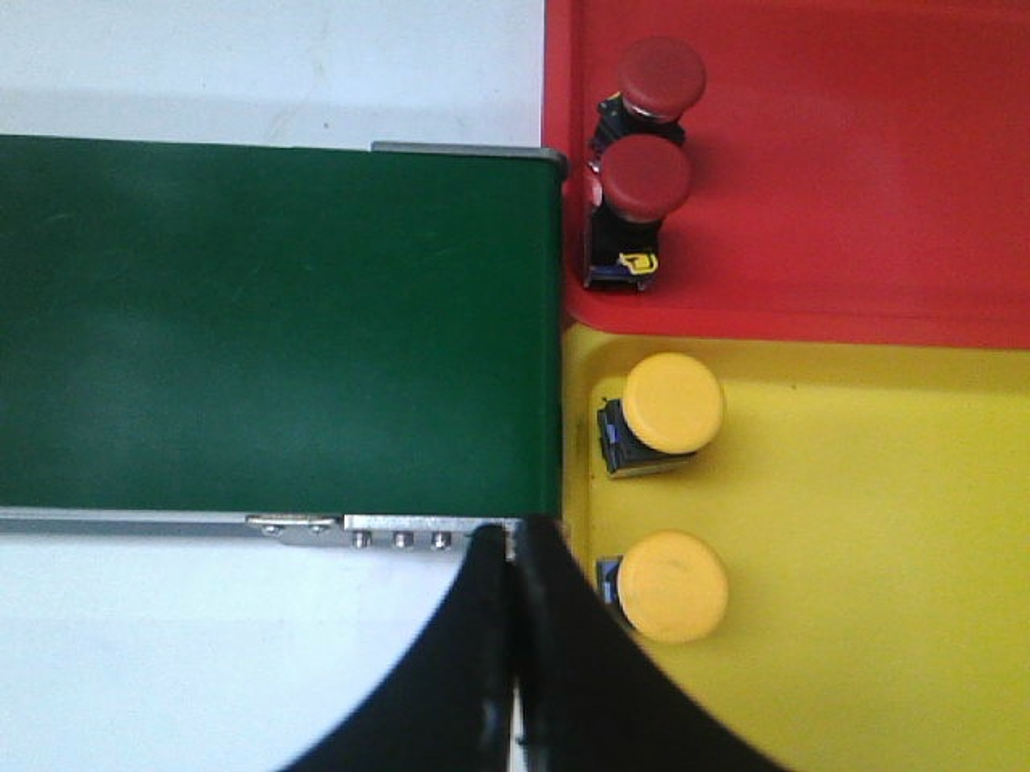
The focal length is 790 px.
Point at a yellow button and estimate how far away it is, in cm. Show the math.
Location: (673, 586)
Edge pixels: (672, 531), (672, 642)
Apparent size = 642 - 531 = 111 px
Actual size ≈ 3.6 cm
Depth = focal length * actual size / apparent size = 790 * 3.6 / 111 = 25.6 cm
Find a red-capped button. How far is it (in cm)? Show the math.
Location: (646, 172)
Edge pixels: (601, 177), (689, 177)
Apparent size = 689 - 601 = 88 px
Actual size ≈ 3.5 cm
Depth = focal length * actual size / apparent size = 790 * 3.5 / 88 = 31.4 cm
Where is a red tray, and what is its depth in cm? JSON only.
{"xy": [856, 213], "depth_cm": 40.3}
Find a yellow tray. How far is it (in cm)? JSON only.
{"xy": [860, 486], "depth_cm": 35.9}
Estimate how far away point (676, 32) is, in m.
0.436
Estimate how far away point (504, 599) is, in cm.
9.0
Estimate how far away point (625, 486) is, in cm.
35.6
